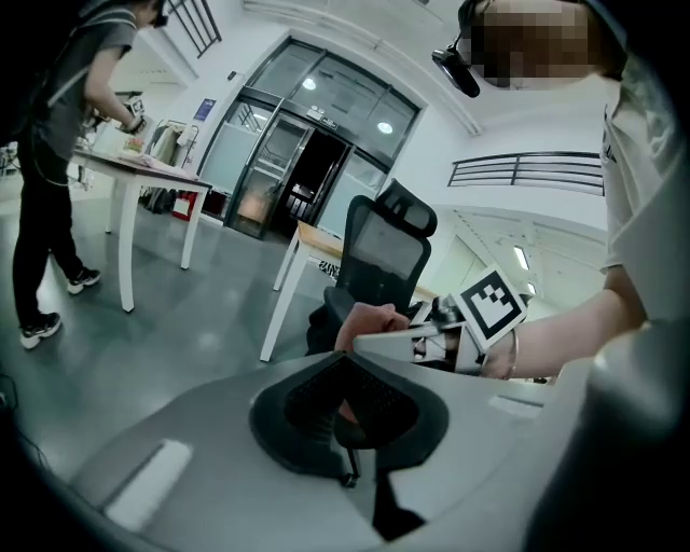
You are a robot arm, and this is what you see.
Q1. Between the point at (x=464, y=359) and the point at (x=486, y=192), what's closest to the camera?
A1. That's the point at (x=464, y=359).

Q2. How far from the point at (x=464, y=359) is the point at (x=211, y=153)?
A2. It's about 3.890 metres.

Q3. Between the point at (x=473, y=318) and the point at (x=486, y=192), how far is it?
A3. roughly 3.384 metres

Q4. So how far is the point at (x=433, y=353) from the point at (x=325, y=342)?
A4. It's about 0.295 metres.

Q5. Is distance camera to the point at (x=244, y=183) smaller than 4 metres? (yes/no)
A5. yes

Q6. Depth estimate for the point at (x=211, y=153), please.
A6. Somewhere near 2.041 metres.

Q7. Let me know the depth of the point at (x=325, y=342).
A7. Roughly 0.387 metres.

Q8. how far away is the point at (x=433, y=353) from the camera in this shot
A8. Looks like 0.142 metres.

